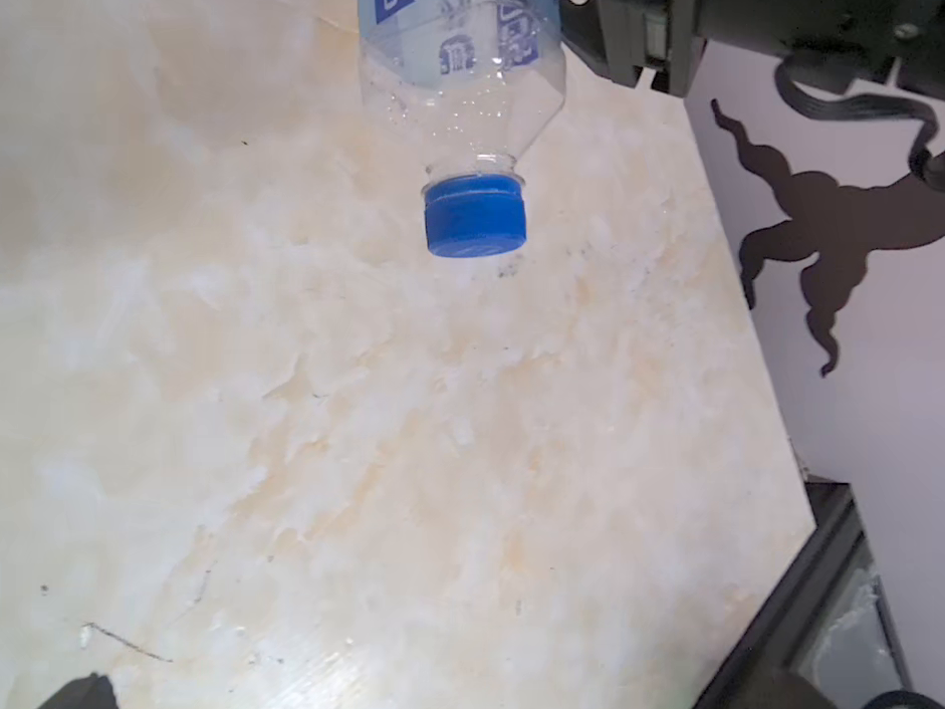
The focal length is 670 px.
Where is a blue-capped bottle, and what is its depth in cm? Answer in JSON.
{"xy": [461, 58], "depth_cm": 20.0}
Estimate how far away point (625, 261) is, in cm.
47.2
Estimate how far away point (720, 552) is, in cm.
48.7
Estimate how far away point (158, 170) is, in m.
0.279
